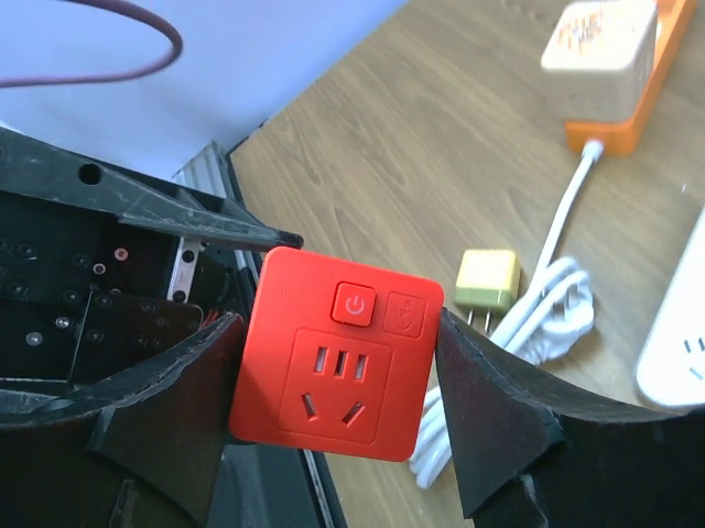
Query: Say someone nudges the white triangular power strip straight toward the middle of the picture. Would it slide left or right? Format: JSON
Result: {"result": "left"}
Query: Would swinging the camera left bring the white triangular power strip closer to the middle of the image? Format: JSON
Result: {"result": "no"}
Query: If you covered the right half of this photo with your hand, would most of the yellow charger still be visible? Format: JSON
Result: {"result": "no"}
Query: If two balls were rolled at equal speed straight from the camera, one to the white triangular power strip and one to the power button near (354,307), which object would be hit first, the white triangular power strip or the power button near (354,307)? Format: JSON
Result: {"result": "the power button"}
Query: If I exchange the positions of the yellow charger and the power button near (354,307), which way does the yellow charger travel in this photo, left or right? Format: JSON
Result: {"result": "left"}
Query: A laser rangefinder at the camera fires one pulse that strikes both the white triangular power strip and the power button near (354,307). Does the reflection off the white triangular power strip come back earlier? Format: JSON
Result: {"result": "no"}
